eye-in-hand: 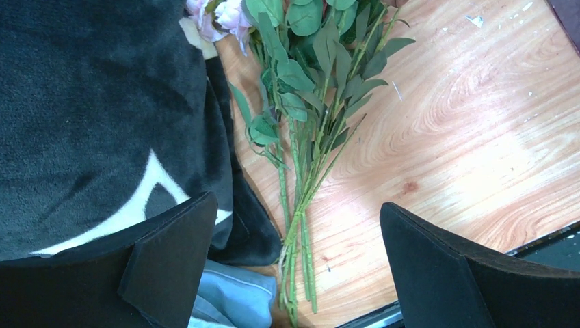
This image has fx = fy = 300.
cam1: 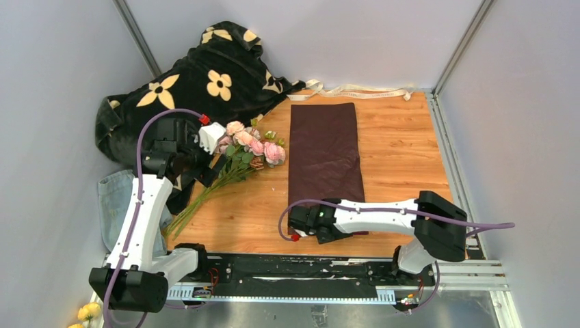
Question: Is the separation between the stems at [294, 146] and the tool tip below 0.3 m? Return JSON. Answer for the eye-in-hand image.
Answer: {"answer": true}

